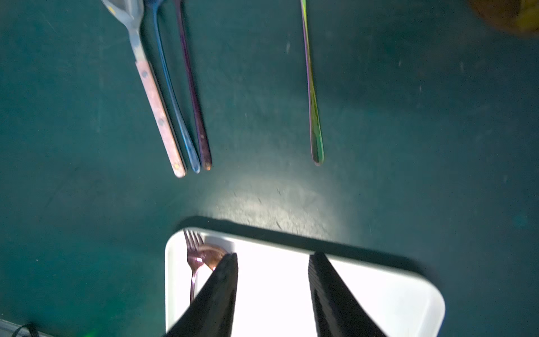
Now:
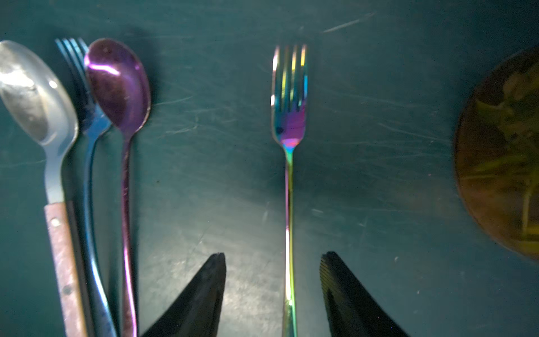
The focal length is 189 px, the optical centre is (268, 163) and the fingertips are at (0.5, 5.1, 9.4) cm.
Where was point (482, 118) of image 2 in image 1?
out of view
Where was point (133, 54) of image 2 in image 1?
out of view
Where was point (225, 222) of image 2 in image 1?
[257, 59]
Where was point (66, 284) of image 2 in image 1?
[159, 118]
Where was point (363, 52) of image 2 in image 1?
out of view
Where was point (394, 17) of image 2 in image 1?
out of view
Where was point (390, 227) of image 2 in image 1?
[395, 35]
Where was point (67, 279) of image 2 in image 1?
[159, 114]
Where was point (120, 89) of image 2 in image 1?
out of view
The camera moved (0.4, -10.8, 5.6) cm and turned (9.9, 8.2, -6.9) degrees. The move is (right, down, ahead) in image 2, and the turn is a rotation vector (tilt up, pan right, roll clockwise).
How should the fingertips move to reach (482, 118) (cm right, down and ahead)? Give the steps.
In image 1: out of view, so can't triangulate
Depth by eye ≈ 13.6 cm
Right of the camera ≈ 15.5 cm
Down from the camera ≈ -3.0 cm
Offset = (right, down, depth) - fingertips = (15.5, -3.0, 13.6) - (0.5, 5.1, 9.4) = (15.0, -8.1, 4.2) cm
Is that point where the fingertips would close? no
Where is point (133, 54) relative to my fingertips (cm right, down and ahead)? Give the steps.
In image 1: out of view, so can't triangulate
Depth by eye ≈ 12.4 cm
Right of the camera ≈ -8.9 cm
Down from the camera ≈ -6.6 cm
Offset = (right, down, depth) - fingertips = (-8.9, -6.6, 12.4) - (0.5, 5.1, 9.4) = (-9.4, -11.7, 3.0) cm
Is that point where the fingertips would close? no
